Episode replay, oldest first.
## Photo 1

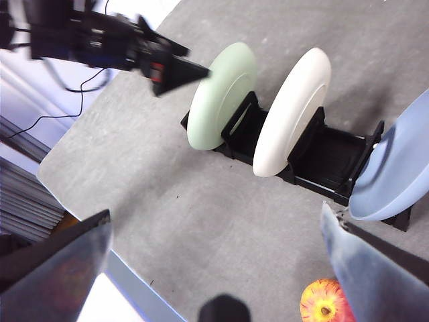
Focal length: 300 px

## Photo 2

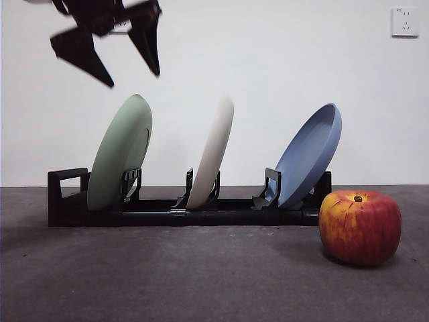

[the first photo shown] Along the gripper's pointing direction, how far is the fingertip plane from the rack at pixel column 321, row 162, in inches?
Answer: About 13.8 inches.
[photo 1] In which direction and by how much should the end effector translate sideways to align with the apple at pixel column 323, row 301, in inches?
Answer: Right by 0.7 inches.
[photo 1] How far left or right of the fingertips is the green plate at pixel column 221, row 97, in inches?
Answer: Right by 0.2 inches.
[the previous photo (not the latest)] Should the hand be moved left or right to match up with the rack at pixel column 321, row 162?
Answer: Right.
